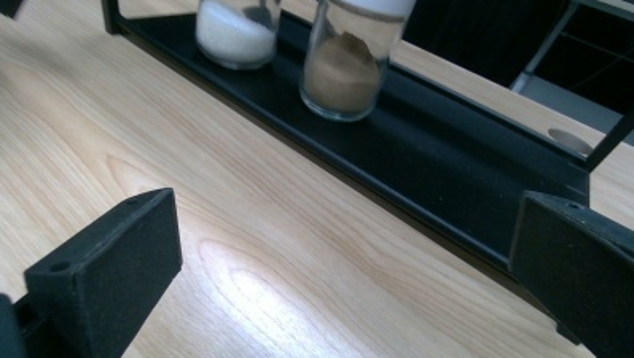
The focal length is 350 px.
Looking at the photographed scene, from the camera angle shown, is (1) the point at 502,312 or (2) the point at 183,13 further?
(2) the point at 183,13

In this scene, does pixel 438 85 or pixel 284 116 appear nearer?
pixel 284 116

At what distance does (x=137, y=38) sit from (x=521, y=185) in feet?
1.067

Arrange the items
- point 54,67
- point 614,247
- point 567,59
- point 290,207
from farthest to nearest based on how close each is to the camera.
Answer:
point 567,59 > point 54,67 > point 290,207 > point 614,247

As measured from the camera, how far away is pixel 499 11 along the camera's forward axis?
167.2cm

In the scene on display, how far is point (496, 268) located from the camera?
7.18 inches

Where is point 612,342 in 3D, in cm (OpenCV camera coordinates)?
(5.6, 3.1, 6.6)

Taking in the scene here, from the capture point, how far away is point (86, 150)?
18.4cm

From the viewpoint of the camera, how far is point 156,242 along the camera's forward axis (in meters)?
0.080

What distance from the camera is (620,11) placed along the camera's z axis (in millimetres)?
1110

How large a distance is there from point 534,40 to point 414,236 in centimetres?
185.9

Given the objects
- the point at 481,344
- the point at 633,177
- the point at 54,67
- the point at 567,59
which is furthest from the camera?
the point at 567,59

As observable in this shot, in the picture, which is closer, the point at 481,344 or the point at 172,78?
the point at 481,344

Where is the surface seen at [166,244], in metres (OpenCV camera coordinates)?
(-0.037, 0.016, 0.084)

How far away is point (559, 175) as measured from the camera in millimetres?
278

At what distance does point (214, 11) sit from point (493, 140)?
0.247 meters

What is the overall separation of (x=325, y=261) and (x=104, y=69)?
0.217m

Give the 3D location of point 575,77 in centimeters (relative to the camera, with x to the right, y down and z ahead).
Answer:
(116.7, -46.0, 155.9)

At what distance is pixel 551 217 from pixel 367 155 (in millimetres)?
155

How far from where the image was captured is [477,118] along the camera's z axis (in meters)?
0.322

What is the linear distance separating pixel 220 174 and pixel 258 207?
3.2cm

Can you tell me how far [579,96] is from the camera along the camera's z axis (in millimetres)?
1499

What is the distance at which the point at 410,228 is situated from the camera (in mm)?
203
